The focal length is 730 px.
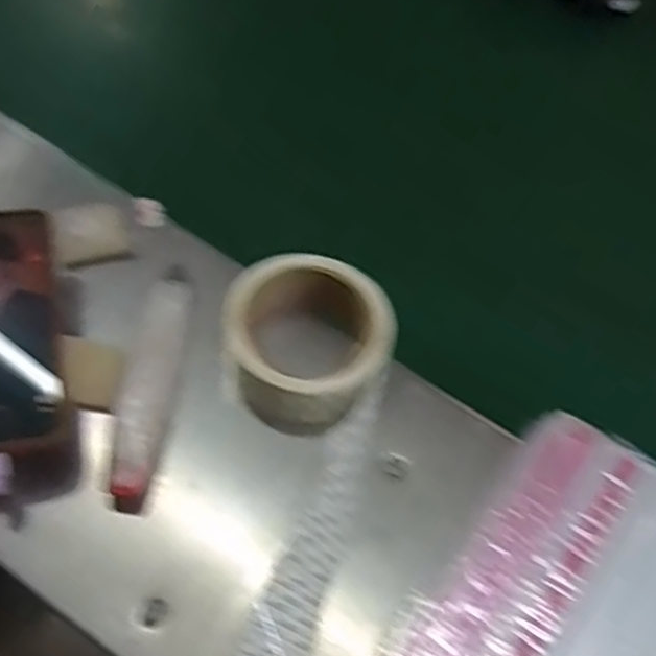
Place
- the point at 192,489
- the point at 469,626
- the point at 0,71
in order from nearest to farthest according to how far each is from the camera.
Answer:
the point at 469,626 < the point at 192,489 < the point at 0,71

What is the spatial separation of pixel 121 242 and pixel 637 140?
0.656 meters

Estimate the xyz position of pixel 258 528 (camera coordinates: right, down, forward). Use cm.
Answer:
(-3.9, 11.2, 40.2)

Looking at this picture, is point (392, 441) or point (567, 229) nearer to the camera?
point (392, 441)

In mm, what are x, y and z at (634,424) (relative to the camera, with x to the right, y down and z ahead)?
(359, 114, 866)

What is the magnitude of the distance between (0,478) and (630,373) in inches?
28.90

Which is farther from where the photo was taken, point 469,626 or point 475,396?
point 475,396

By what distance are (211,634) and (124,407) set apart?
0.444 ft

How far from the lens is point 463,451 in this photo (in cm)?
43.8

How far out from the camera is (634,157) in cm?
88.9

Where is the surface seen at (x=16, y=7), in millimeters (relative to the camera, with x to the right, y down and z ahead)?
(-508, -520, 1208)

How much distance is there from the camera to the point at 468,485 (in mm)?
426

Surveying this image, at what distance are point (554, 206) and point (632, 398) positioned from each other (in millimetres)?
247

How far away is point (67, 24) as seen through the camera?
4.090ft

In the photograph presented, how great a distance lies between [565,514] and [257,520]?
0.569 ft

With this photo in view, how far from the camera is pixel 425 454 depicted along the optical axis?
1.434 feet

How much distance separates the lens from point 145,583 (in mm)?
383

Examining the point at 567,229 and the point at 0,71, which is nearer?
the point at 567,229

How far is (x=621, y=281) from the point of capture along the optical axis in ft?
2.942

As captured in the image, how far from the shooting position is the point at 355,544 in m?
0.397

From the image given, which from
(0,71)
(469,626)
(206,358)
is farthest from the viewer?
(0,71)

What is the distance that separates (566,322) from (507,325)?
0.233 feet

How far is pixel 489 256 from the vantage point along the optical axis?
915mm
